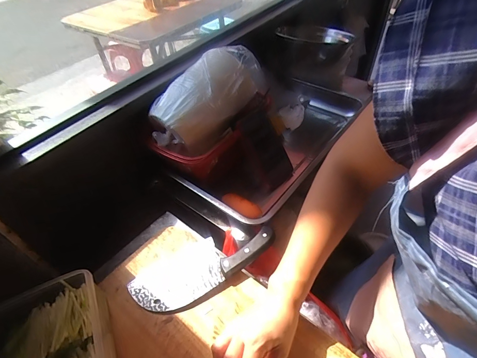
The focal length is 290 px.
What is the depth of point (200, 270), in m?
0.481
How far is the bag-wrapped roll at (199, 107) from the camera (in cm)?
60.6
